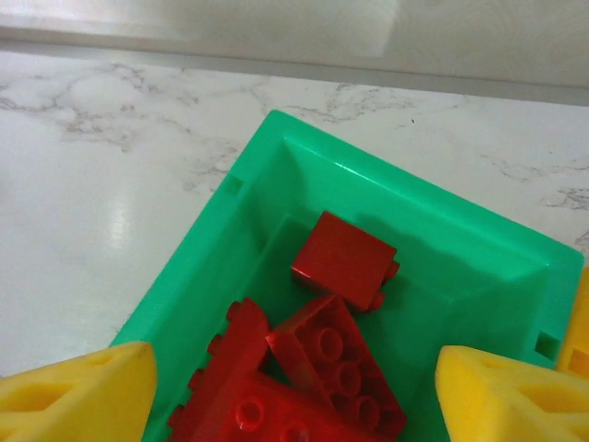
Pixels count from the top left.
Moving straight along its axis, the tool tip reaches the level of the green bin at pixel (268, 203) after 8 cm.
